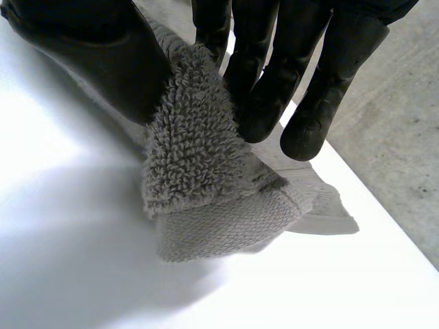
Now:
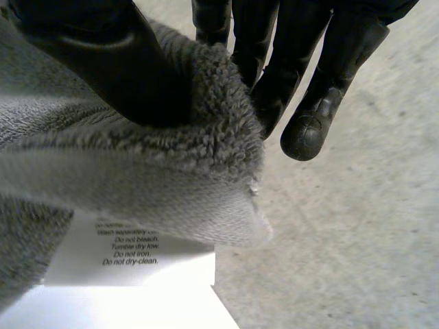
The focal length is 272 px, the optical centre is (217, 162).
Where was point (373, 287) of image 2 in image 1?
out of view
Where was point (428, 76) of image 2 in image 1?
out of view
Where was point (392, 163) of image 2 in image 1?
out of view
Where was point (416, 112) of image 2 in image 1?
out of view
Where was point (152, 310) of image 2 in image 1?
out of view
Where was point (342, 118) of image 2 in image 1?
out of view
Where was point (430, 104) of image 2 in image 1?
out of view
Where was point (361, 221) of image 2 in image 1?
out of view
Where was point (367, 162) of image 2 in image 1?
out of view
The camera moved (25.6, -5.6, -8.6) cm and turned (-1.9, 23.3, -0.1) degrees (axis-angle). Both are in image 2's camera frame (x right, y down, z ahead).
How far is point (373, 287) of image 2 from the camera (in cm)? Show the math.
Match in image 1: out of view, so can't triangulate
Depth ≈ 59.0 cm
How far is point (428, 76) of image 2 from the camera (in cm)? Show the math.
Match in image 1: out of view, so can't triangulate
Depth ≈ 53.5 cm
